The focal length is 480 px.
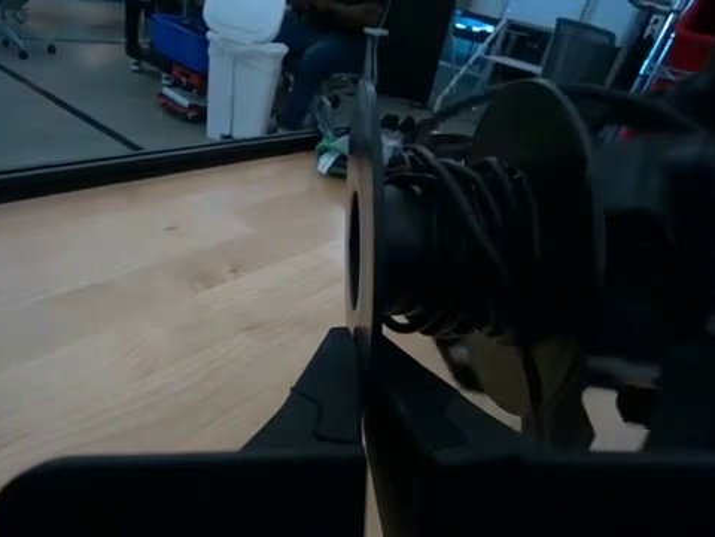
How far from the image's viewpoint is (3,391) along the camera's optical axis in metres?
0.206

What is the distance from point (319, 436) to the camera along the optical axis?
6.2 centimetres

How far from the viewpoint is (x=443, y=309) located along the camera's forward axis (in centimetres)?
13.3

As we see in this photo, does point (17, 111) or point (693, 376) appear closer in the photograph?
point (693, 376)

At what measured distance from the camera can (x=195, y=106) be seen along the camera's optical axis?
3.124 meters

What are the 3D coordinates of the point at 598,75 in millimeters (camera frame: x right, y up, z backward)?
(1451, 1170, -3033)

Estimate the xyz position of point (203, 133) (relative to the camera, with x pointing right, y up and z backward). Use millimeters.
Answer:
(-983, 855, -2996)

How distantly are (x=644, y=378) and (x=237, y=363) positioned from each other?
0.186 meters

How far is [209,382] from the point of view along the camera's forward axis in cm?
24.2

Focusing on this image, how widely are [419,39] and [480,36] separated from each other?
881mm

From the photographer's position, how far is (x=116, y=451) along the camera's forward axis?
0.197 metres

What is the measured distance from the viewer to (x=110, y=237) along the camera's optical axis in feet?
1.092

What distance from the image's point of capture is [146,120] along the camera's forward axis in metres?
2.975

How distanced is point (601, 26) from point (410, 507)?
3724mm

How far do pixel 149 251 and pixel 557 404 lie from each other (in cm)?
27.9

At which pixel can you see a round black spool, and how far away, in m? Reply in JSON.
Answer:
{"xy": [426, 239], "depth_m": 0.129}

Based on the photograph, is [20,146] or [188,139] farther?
[188,139]
